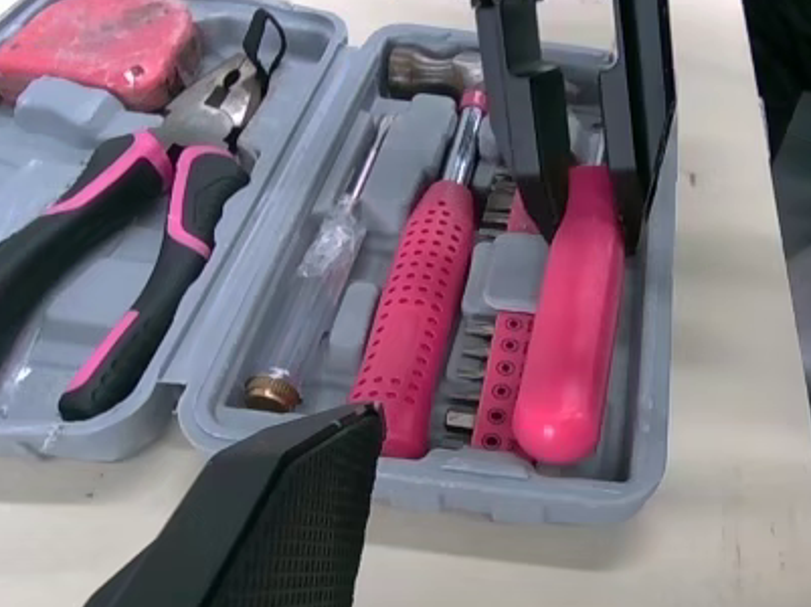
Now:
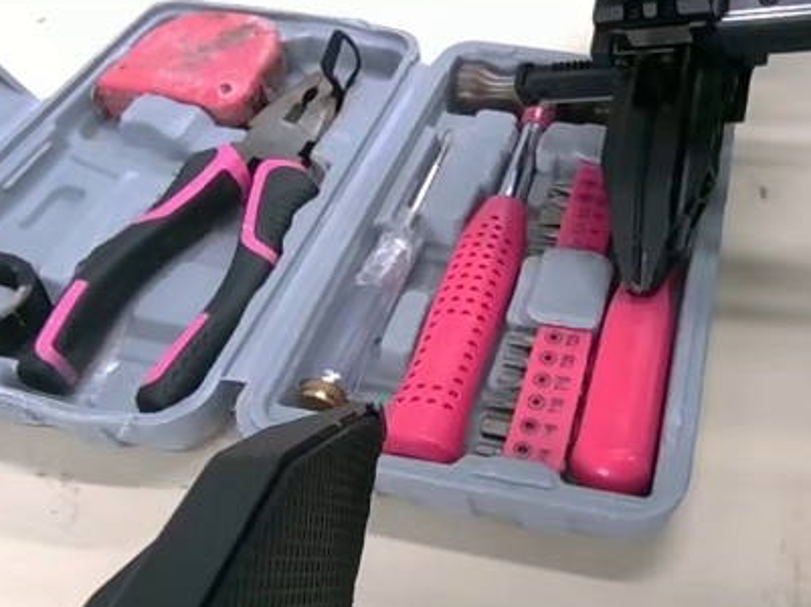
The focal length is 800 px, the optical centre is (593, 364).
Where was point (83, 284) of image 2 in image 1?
out of view
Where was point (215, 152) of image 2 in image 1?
[131, 139]
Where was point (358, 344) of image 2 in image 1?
[306, 339]
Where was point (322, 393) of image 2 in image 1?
[270, 392]
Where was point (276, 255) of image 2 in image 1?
[208, 248]
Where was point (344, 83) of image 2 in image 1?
[269, 66]
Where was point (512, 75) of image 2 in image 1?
[447, 59]
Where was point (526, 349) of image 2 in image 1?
[486, 337]
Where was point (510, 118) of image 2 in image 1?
[449, 102]
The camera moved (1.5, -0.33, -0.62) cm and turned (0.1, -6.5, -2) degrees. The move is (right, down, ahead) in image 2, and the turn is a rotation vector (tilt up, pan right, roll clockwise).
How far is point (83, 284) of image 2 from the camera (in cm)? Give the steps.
Match in image 1: out of view, so can't triangulate
Estimated depth ≈ 23.3 cm
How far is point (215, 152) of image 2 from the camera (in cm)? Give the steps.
Match in image 1: (131, 139)
Lens distortion: small
Corrected for the turn = (131, 139) rotated by (-0.1, 6.5, 2) degrees = (253, 139)
Disparity in x = 253 − 215 = 38 px
Pixels from centre = 253 − 593 = -340 px
Depth = (focal length × move right − pixels from centre × move ahead) / disparity = (800 × 1.5 − (-340) × (-0.62)) / 38 = (1200 − 210.8) / 38 = 989.2 / 38 = 26.0 cm
